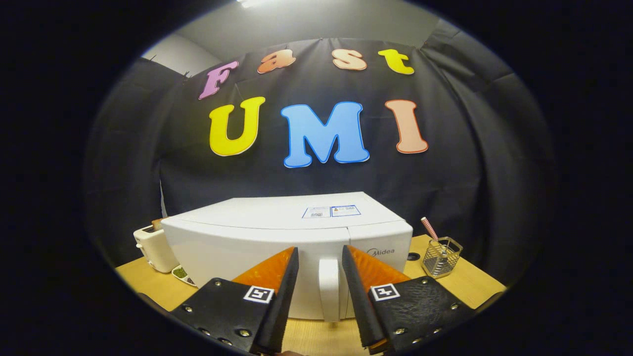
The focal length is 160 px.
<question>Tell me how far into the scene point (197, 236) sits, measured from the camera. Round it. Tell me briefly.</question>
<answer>About 0.17 meters from the camera.</answer>
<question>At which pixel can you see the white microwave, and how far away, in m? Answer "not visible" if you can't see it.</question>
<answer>(277, 233), 0.17 meters</answer>
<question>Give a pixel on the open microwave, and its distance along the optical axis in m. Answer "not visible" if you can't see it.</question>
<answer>not visible</answer>
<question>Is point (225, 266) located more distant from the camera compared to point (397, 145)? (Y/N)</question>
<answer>N.</answer>
